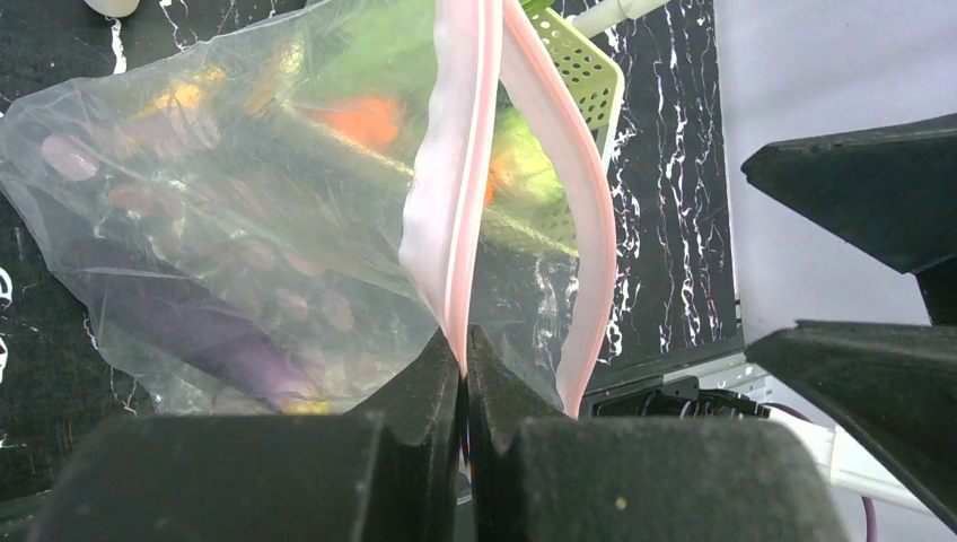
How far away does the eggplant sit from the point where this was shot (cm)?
I'd say 35.0 cm.
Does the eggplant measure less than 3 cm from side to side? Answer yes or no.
no
